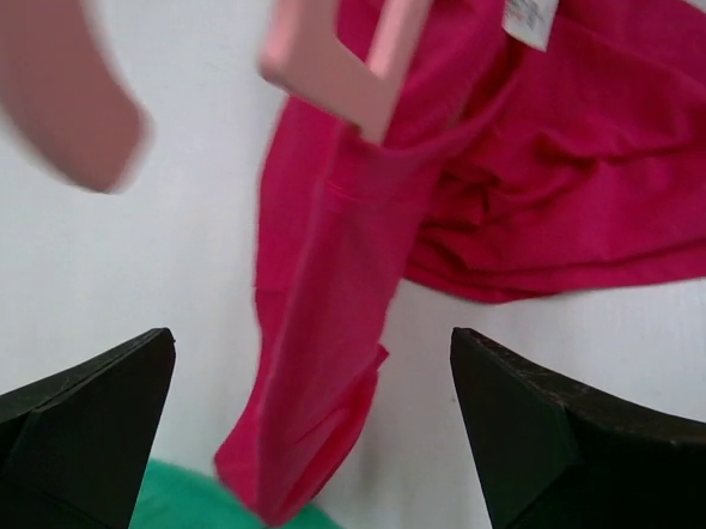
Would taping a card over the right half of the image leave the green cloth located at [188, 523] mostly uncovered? Yes
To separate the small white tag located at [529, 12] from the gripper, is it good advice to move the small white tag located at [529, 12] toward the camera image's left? No
